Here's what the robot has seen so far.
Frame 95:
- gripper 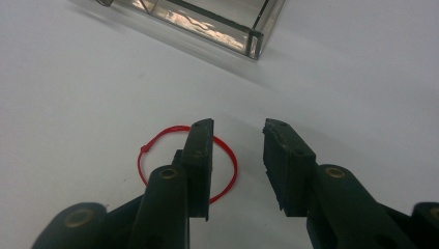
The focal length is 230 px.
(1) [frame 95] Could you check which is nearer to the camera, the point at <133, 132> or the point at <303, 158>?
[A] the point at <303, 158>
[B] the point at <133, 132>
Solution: [A] the point at <303, 158>
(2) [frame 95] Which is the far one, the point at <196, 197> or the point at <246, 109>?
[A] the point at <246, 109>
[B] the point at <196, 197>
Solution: [A] the point at <246, 109>
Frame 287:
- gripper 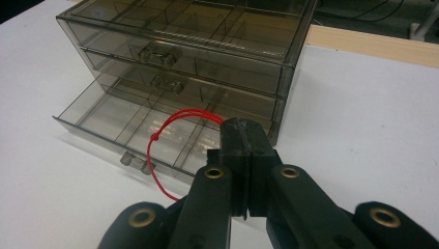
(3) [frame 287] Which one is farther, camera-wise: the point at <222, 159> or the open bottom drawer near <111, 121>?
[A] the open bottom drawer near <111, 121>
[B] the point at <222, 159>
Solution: [A] the open bottom drawer near <111, 121>
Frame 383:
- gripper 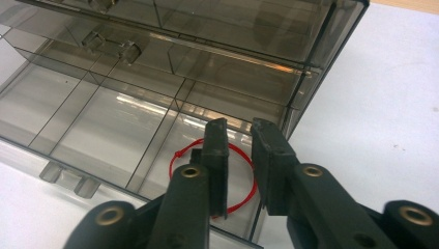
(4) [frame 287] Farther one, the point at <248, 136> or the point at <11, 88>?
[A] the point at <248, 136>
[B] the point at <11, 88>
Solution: [B] the point at <11, 88>
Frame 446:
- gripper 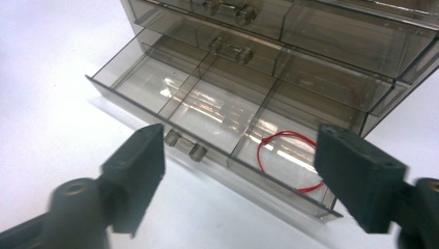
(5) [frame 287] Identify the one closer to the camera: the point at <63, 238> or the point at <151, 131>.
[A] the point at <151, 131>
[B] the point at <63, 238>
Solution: [B] the point at <63, 238>
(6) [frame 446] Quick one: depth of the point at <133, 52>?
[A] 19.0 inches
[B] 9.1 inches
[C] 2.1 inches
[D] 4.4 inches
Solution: [B] 9.1 inches
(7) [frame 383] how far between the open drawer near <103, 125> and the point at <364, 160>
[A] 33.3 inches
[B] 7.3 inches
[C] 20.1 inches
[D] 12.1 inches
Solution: [B] 7.3 inches
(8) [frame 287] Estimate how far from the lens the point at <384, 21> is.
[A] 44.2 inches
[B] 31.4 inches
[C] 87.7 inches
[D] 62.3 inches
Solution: [D] 62.3 inches
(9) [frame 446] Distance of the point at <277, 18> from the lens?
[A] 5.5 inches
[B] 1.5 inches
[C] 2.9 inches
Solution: [A] 5.5 inches
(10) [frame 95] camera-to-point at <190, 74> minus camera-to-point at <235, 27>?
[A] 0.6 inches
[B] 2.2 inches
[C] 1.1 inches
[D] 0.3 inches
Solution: [C] 1.1 inches
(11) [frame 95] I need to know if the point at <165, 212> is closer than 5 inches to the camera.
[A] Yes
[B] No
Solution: [A] Yes
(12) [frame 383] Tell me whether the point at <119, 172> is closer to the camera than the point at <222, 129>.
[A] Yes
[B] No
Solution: [B] No
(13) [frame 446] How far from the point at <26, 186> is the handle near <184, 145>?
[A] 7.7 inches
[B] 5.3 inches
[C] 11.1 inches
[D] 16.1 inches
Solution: [B] 5.3 inches
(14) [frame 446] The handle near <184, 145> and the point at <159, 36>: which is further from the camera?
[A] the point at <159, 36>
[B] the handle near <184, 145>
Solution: [A] the point at <159, 36>
